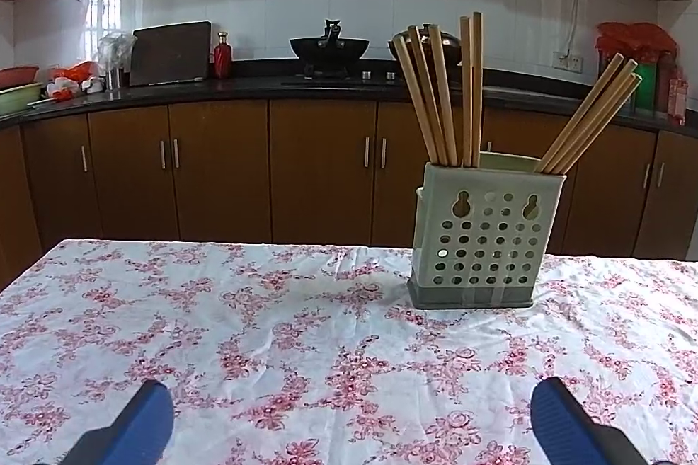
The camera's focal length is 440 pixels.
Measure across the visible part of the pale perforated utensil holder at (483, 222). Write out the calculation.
Real span ≈ 15.3 cm
Edges: (478, 307), (494, 153)
Span in pixels = √((494 − 478)² + (307 − 153)²) = 155 px
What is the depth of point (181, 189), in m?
1.542
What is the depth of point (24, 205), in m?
1.500
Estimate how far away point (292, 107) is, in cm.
141.9
